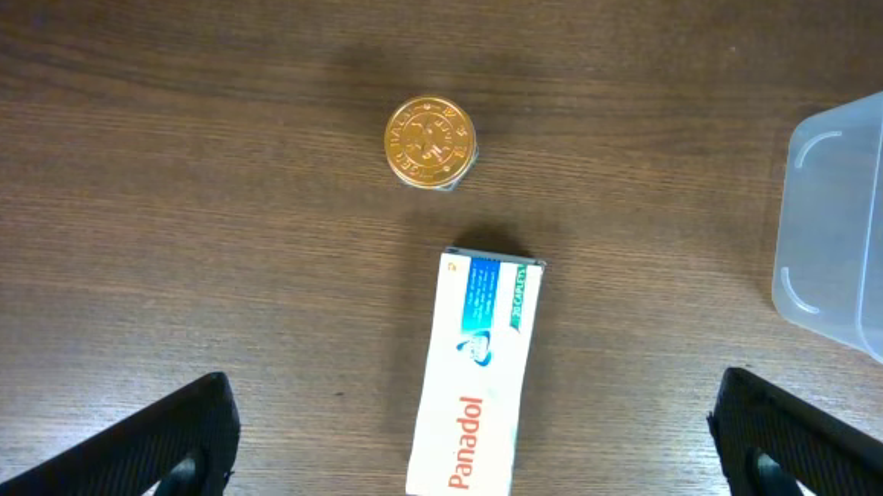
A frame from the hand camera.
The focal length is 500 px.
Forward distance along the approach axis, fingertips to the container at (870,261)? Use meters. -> ~0.105 meters
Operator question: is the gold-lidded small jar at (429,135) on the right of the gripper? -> no
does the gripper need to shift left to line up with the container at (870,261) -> no
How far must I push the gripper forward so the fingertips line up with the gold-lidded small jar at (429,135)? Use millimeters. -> ~137 millimeters
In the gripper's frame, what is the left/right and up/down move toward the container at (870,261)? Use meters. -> 0.161 meters to the right, then 0.031 meters down
